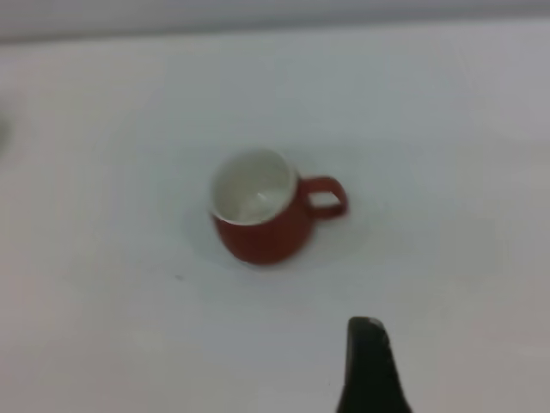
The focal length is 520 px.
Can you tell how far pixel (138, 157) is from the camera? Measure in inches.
22.7 inches.
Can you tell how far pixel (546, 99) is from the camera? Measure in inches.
20.0 inches.
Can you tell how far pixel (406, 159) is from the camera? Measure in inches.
20.0 inches.
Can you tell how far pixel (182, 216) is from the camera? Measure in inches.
20.8 inches.
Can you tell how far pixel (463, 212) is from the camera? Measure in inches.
18.5 inches.
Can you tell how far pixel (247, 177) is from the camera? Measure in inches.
18.3 inches.
